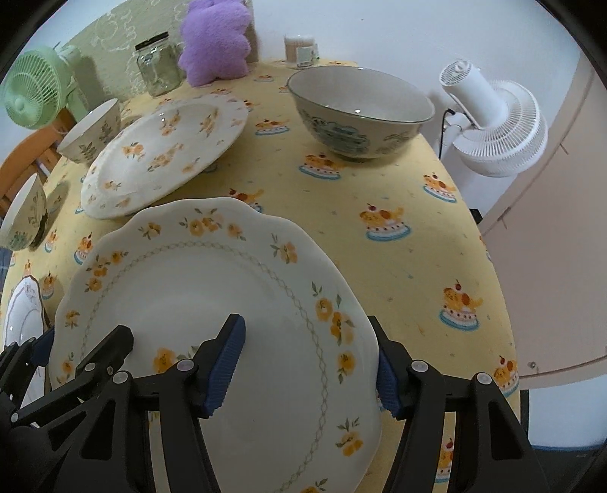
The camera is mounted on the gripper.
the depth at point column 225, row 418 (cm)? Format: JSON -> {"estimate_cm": 10.4}
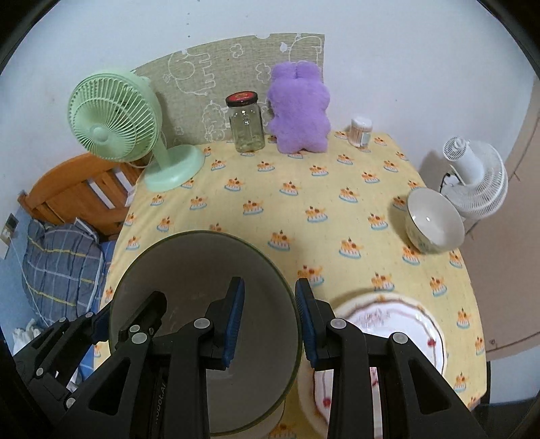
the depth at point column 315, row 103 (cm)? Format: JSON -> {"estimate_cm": 37.3}
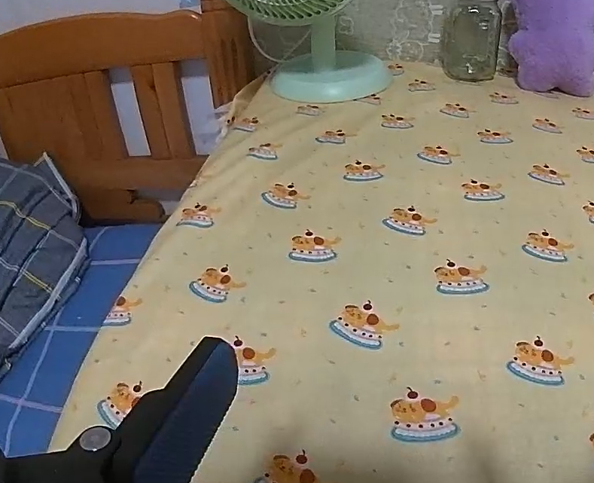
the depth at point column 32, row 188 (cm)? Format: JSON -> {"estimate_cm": 85.3}
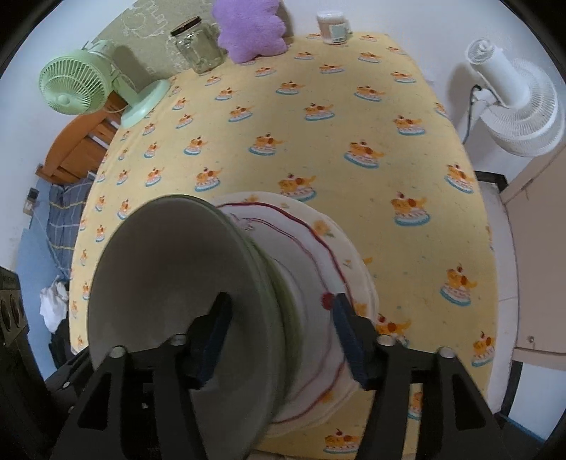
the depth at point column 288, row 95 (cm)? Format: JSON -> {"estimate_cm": 26.1}
